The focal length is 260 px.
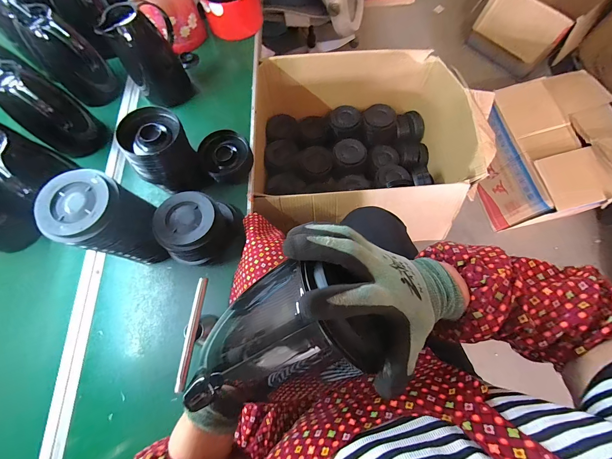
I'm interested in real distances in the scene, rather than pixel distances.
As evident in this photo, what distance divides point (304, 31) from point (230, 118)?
117.0 cm

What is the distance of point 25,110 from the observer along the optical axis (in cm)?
57.9

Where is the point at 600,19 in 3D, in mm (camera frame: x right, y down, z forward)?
(1592, -1139, 1407)

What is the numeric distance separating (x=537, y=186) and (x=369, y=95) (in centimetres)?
79.1

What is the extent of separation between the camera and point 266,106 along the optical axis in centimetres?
93.9

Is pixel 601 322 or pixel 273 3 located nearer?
pixel 601 322

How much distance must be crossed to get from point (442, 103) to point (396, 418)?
0.922 m

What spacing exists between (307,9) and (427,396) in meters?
1.516

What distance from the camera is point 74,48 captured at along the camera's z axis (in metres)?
0.608

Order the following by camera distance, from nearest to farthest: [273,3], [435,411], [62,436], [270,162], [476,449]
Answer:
[476,449] → [435,411] → [62,436] → [270,162] → [273,3]

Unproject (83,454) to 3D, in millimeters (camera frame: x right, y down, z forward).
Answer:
(-406, 411, 475)

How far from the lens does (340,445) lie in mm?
236

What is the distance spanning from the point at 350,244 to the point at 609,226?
6.234 feet

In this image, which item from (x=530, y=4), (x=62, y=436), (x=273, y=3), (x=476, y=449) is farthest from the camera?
(x=530, y=4)

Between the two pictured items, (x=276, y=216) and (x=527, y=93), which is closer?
(x=276, y=216)

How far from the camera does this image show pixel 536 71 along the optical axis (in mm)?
1567

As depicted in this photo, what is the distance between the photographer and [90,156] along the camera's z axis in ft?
2.276

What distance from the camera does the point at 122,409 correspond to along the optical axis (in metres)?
0.505

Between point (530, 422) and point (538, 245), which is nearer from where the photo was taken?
point (530, 422)

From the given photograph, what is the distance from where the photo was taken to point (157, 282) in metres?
0.583

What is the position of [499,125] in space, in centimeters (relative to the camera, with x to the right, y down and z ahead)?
(87.7, -47.2, 117.8)

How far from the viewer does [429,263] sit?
278 millimetres

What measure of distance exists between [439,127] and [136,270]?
39.42 inches
